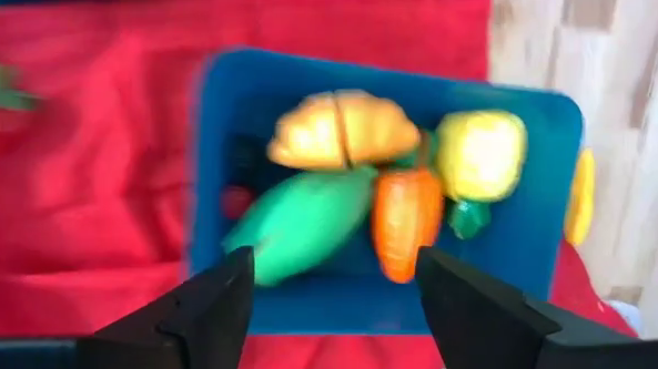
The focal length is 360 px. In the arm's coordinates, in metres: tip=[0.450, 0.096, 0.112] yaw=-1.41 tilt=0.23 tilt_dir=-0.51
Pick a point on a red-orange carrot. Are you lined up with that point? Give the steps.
Red-orange carrot: at (406, 216)
Spot straight below the gripper: (309, 215)
Gap right in the image: about 0.052 m
Gap up in the image: about -0.002 m
Image right, in the arm's axes = (cos(yaw), sin(yaw)) = (cos(-1.41), sin(-1.41)) = (0.160, -0.987)
Image up, in the arm's axes = (-sin(yaw), cos(yaw)) = (0.987, 0.160)
Move = gap right * image right + gap up * image up = 0.052 * (0.160, -0.987) + (-0.002) * (0.987, 0.160) = (0.006, -0.052) m
Target = tip + move = (0.450, 0.096) + (0.006, -0.052) = (0.456, 0.044) m
Length of the move = sqrt(0.006^2 + (-0.052)^2) = 0.052 m
Lined up (within 0.02 m)? 0.052 >= 0.02, so no
